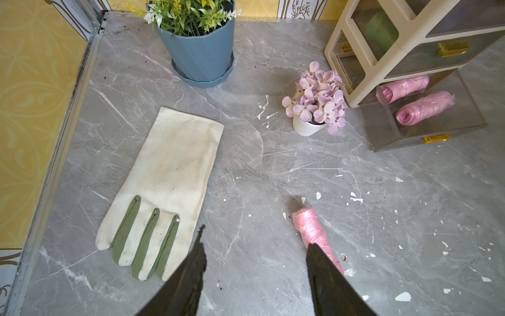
Question: Starting from the middle of the photo, should the arm slide right or left to touch the pink roll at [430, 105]?
a: left b: right
Answer: b

Question: If the white-and-green glove were spun around to face directly toward the pink roll, which side of the picture would it be facing, right or left?
a: left b: right
Answer: b

Question: If the photo were read like a map with north at the top, which of the pink roll or the white-and-green glove would be further north?
a: the white-and-green glove b: the pink roll
Answer: b

Question: From the camera's view, if the gripper moved a little rightward, would the space between it and the white-and-green glove get larger or smaller?
a: smaller b: larger
Answer: b

